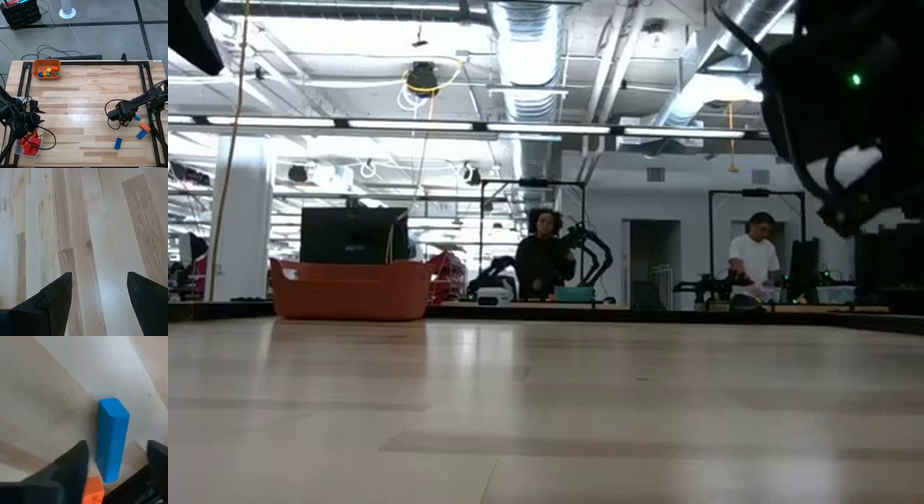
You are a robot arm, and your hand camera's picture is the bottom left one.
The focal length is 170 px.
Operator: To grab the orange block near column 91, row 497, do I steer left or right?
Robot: Left.
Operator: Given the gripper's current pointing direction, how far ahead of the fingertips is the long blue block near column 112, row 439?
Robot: Still 0.3 inches.
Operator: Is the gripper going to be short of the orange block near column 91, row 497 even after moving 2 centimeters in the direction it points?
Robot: Yes.
